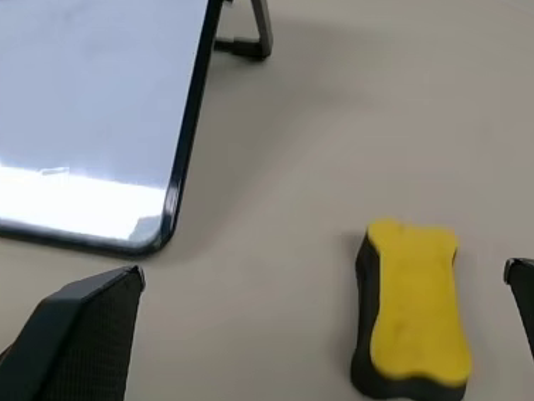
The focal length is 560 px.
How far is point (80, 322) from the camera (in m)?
0.074
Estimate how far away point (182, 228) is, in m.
0.227
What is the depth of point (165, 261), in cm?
21.6
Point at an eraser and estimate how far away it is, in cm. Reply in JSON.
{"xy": [412, 329], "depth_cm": 18.8}
